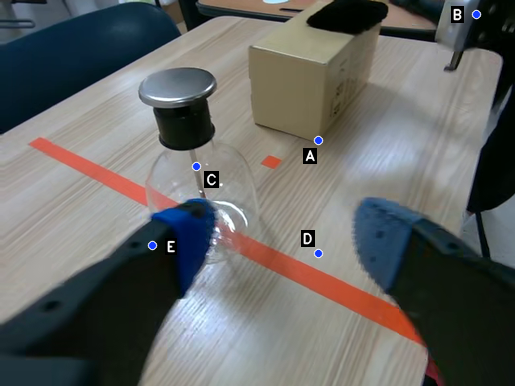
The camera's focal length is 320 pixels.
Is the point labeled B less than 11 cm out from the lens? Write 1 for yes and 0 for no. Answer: 0
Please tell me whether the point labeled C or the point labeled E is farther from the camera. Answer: The more distant is the point labeled C.
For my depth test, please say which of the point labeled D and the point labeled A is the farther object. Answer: The point labeled A, it's more distant.
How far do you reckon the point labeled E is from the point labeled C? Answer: Around 14.3 cm.
